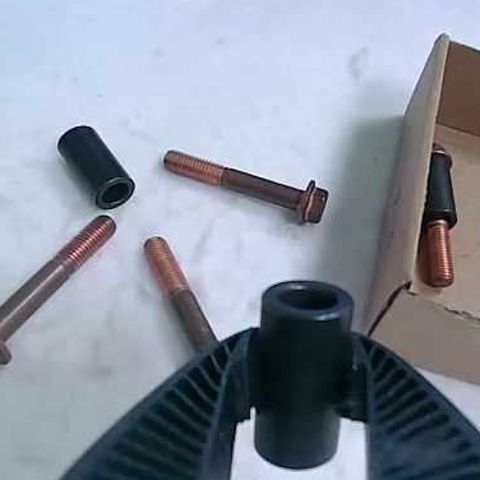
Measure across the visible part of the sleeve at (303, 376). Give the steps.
True size ≈ 4.2 cm
Edge pixels: (303, 281), (303, 469)
Size in pixels = 469 - 281 = 188 px
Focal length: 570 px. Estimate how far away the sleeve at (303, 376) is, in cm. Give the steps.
Depth = focal length × true size / size in pixels = 570 × 4.2 / 188 = 12.7 cm
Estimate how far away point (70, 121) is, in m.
0.27
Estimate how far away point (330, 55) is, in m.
0.34
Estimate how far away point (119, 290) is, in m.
0.22
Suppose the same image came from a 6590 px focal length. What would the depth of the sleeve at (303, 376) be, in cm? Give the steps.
Depth = focal length × true size / size in pixels = 6590 × 4.2 / 188 = 147.2 cm
